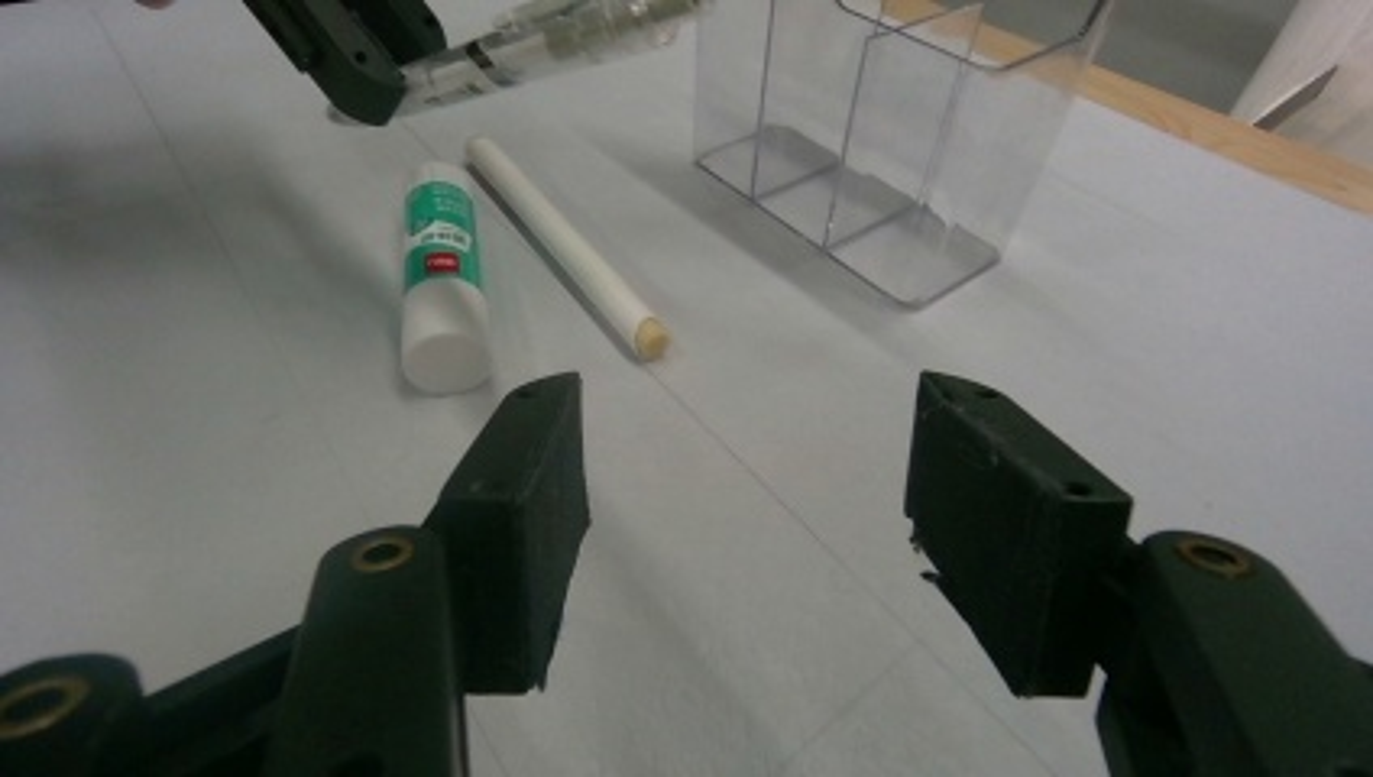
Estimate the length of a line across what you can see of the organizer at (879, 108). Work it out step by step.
Physical size ~ 13.6 cm
Opposite edges: (697, 153), (1047, 153)
Apparent size = 1047 - 697 = 350 px
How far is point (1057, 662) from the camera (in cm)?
7.2
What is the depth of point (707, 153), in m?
0.300
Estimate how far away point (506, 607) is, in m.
0.071
